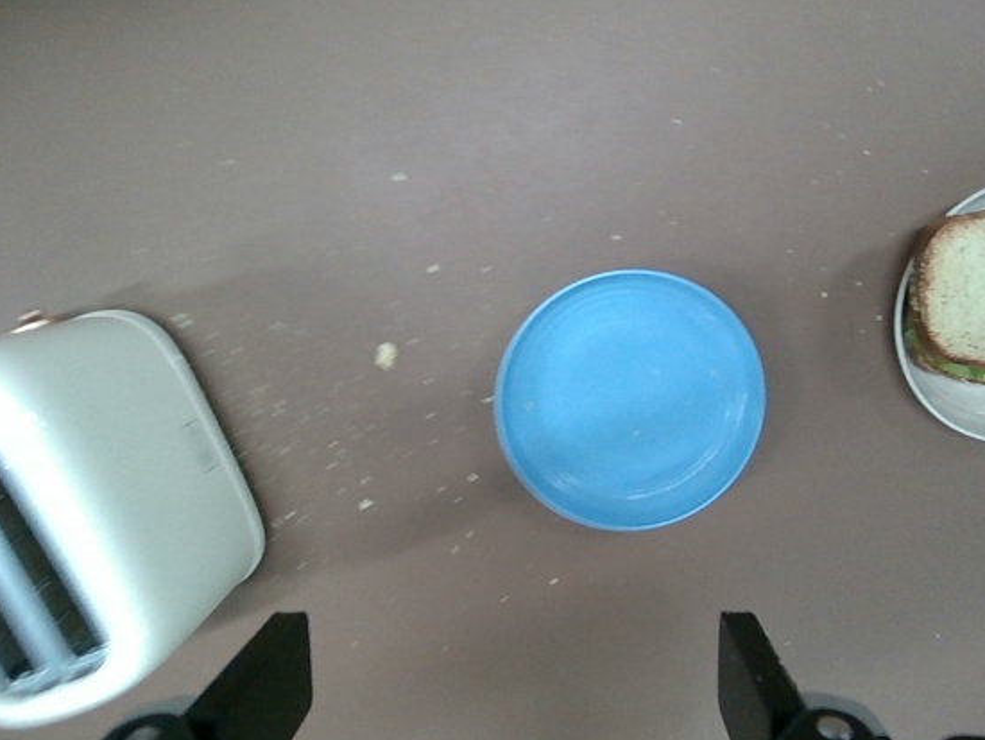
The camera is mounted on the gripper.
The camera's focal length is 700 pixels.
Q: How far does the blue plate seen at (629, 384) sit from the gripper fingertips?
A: roughly 37.2 cm
